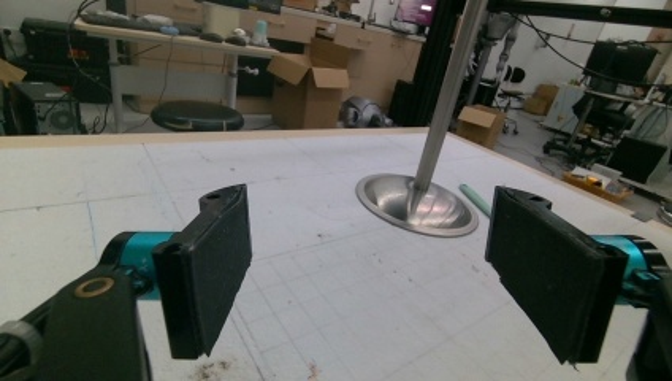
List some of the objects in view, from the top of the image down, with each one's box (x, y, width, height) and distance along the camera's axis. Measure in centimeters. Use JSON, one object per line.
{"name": "metal pole", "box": [414, 0, 74, 192], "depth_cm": 36.0}
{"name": "cardboard box", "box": [268, 38, 82, 91], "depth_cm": 230.7}
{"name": "metal pole", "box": [108, 38, 16, 95], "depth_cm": 175.3}
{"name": "computer monitor", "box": [583, 41, 75, 45], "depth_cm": 282.2}
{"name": "black office chair", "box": [498, 67, 28, 68], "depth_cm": 388.9}
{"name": "black computer tower", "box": [8, 83, 73, 52], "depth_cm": 135.8}
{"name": "cardboard box", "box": [533, 84, 26, 32], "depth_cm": 405.8}
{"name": "cardboard box", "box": [523, 97, 25, 19], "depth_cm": 419.0}
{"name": "black round stool", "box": [151, 100, 93, 32], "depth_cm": 119.1}
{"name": "cardboard box", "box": [456, 105, 50, 44], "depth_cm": 286.3}
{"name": "computer monitor", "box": [607, 137, 60, 47], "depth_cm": 271.6}
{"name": "orange tray", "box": [563, 171, 71, 32], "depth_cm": 260.0}
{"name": "shiny metal bowl", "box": [357, 175, 122, 62], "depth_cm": 39.6}
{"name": "green marker", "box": [460, 184, 31, 33], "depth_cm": 46.1}

